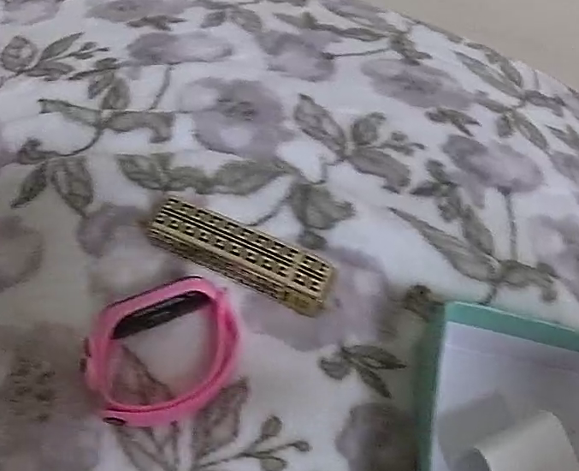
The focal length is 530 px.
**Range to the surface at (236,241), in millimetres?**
226 millimetres

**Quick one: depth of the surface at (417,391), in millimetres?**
209 millimetres

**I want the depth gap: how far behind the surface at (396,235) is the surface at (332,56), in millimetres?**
104 millimetres

